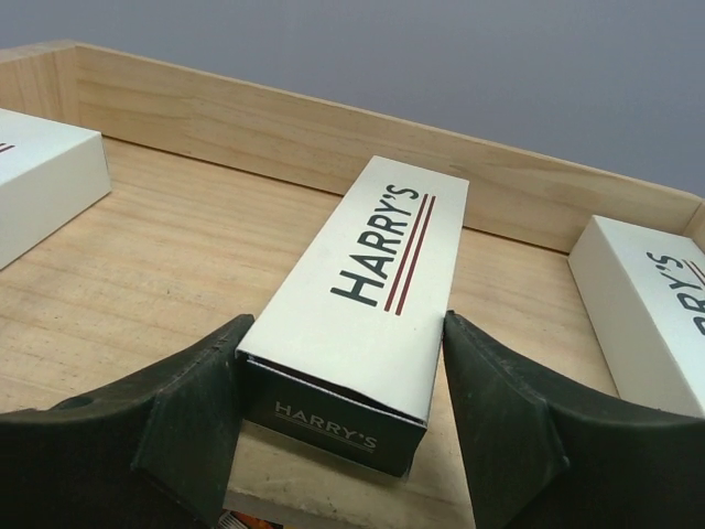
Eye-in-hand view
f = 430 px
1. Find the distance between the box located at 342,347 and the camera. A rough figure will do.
0.13 m
